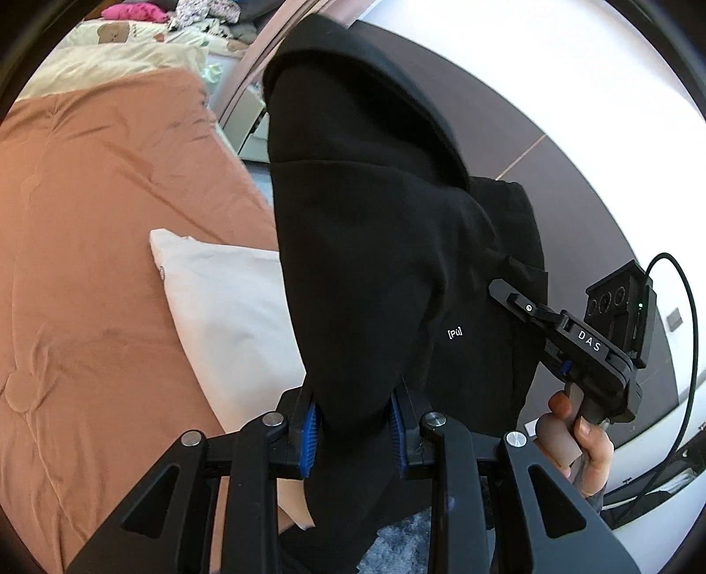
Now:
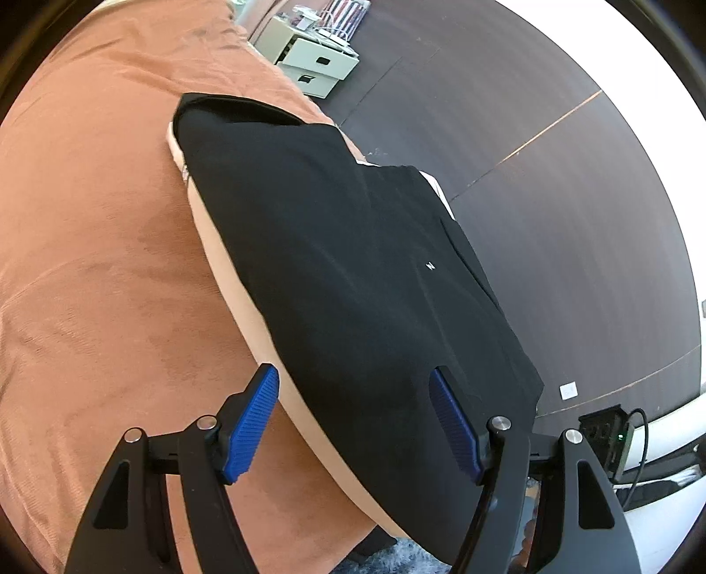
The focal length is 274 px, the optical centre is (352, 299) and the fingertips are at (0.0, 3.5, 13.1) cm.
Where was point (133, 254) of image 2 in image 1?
[136, 327]
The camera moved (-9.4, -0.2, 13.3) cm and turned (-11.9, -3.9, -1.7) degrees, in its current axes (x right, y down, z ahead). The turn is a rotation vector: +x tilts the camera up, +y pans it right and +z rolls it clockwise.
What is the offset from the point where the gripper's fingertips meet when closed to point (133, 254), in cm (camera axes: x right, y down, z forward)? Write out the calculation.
Same point in image 1: (136, 327)
Lens distortion: too large to triangulate
Estimated depth ≈ 13.7 cm
Right of the camera ≈ -14.5 cm
Down from the camera ≈ -3.0 cm
Offset = (right, down, depth) - fingertips = (-14.5, -3.0, 13.7) - (0.0, 3.5, 13.1) = (-14.5, -6.5, 0.6) cm
Between the fingers? no
